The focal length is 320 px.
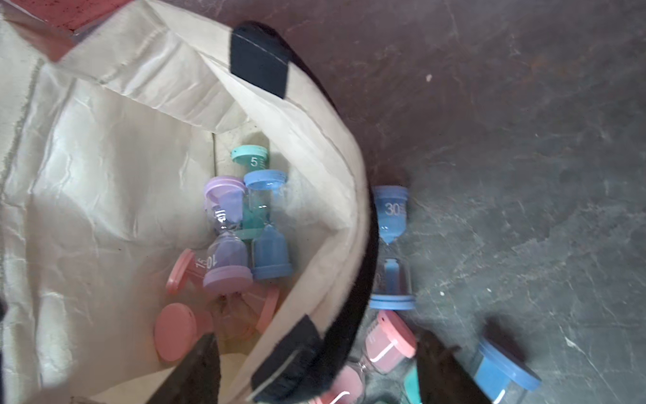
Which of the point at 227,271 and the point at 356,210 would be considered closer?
the point at 356,210

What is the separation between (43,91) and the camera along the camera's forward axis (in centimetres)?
22.8

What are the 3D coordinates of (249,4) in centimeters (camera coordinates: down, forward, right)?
(-26.9, 44.5, -10.7)

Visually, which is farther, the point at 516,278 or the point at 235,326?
the point at 235,326

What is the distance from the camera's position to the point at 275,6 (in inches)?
16.78

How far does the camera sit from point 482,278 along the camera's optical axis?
0.293 metres

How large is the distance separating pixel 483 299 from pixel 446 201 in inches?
3.32

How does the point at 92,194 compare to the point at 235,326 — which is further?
the point at 235,326

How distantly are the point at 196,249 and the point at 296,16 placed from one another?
30.4 centimetres

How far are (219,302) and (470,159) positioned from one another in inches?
10.82

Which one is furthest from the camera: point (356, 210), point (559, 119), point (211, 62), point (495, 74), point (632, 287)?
point (495, 74)

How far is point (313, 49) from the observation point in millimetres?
392

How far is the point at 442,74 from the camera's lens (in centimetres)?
33.0

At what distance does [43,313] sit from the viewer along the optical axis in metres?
0.235

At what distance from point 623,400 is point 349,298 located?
0.784ft

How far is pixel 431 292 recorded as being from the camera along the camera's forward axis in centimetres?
30.6

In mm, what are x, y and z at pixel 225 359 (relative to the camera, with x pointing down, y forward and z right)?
(130, 298, -88)

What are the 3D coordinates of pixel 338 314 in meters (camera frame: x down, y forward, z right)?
(0.049, 0.158, 0.007)

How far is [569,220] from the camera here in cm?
27.5

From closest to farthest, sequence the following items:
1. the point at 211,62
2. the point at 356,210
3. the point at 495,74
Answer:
the point at 356,210, the point at 211,62, the point at 495,74

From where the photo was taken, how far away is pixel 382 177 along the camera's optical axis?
1.107ft

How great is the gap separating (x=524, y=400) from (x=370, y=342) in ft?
0.405

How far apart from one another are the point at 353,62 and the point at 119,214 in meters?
0.292
